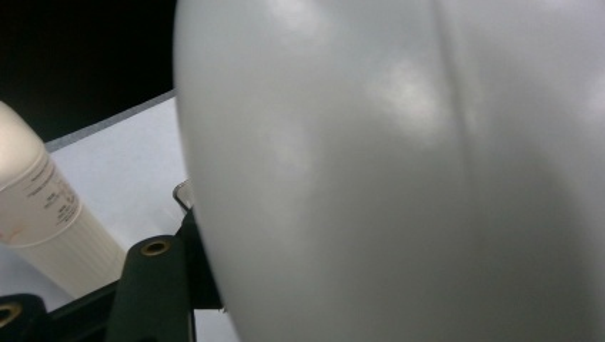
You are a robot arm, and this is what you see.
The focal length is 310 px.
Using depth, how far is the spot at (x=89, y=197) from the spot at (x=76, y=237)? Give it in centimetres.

16.9 centimetres.

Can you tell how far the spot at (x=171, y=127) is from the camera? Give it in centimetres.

45.3 centimetres.

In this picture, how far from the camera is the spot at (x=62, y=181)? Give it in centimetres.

20.6 centimetres.

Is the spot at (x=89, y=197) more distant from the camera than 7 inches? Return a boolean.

True

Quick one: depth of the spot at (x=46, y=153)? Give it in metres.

0.195 metres.

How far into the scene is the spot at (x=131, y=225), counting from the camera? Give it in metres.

0.341 metres.

